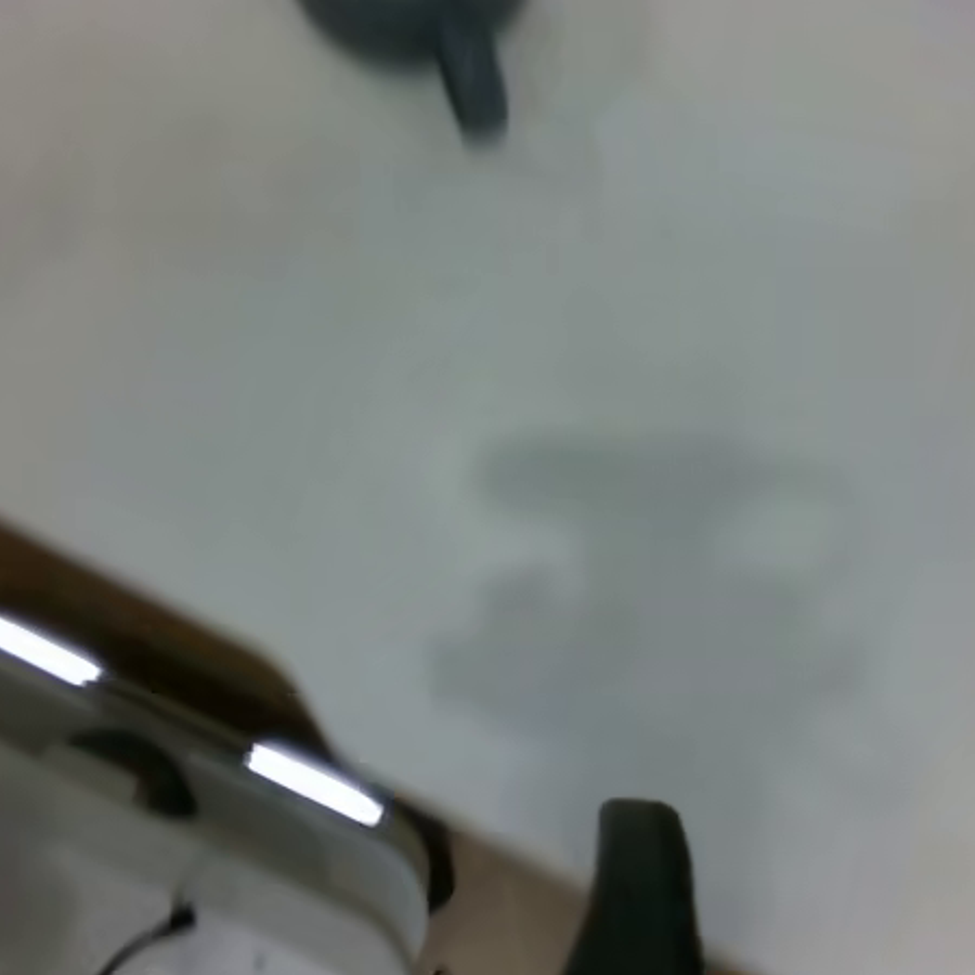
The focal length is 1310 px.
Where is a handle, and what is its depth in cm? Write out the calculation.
Position in the image: (466, 53)
Opposite edges: (443, 74), (496, 63)
Apparent span = √((496 − 443)² + (74 − 63)²) = 54 px
True span ≈ 2.0 cm
Depth = focal length × true span / apparent span = 1310 × 2.0 / 54 = 48.5 cm
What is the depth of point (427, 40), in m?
0.472
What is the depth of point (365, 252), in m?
0.521
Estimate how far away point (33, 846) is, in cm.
75.1
